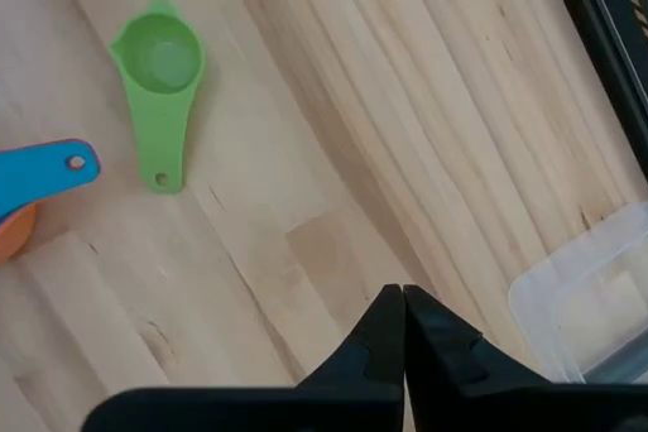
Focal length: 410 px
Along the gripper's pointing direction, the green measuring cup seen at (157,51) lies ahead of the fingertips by 9.4 inches.
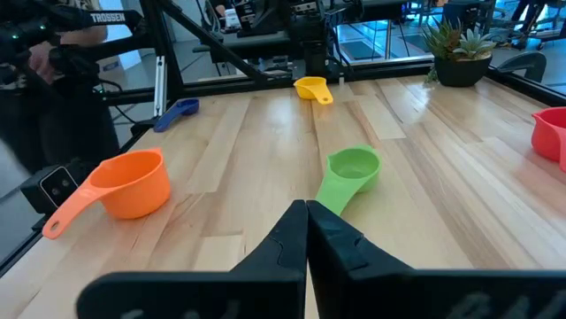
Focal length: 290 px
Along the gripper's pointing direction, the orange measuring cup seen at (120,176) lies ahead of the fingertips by 9.6 inches.
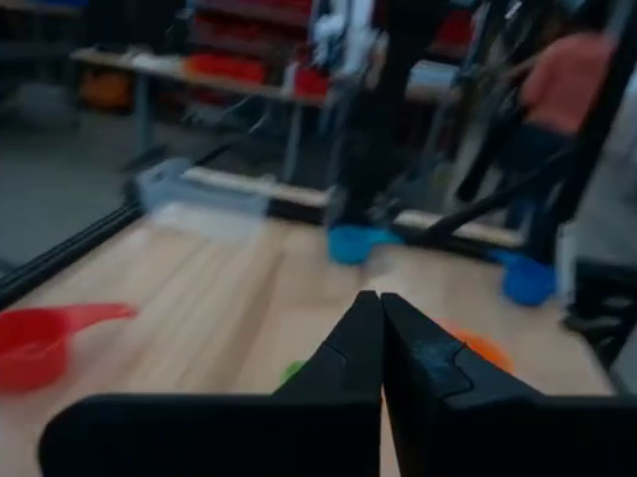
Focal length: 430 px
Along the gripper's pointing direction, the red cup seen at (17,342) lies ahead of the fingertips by 10.0 inches.
